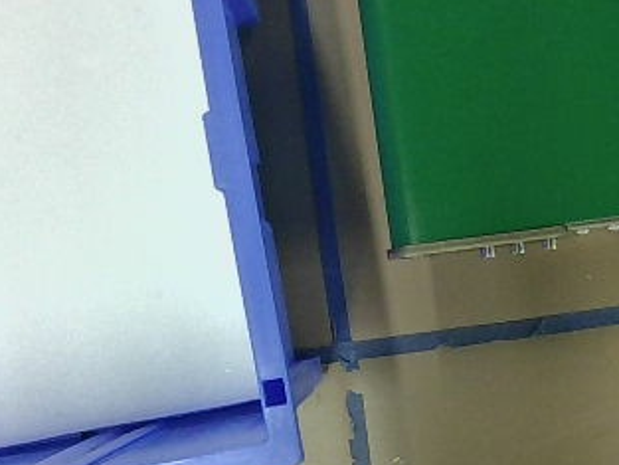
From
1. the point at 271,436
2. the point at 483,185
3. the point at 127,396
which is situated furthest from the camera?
the point at 127,396

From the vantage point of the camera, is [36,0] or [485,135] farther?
[36,0]

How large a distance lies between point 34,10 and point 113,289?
0.464 ft

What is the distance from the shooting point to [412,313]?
484 mm

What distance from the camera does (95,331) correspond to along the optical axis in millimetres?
458

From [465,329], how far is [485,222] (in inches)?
3.48

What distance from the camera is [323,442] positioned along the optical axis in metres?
0.48

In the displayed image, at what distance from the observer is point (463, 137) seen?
1.368 ft

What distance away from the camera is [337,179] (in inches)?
19.47

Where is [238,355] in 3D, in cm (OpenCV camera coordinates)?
(-3.5, 6.0, 45.0)

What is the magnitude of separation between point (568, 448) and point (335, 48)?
0.25m

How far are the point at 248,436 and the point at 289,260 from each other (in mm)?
137

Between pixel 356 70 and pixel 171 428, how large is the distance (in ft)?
0.69

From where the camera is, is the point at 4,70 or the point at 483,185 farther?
the point at 4,70

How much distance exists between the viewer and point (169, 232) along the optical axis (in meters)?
0.46

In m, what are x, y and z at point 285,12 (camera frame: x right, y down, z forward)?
(-0.012, -0.116, 0.505)

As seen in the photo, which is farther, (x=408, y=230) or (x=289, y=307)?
(x=289, y=307)

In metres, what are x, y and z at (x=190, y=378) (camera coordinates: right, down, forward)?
(-0.058, 0.072, 0.452)

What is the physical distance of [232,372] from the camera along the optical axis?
450 millimetres

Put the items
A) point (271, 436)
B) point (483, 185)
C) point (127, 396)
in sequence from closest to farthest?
point (271, 436), point (483, 185), point (127, 396)

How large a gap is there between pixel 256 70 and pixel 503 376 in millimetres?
210

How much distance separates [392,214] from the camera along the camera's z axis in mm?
422

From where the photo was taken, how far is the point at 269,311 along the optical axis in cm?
35.6
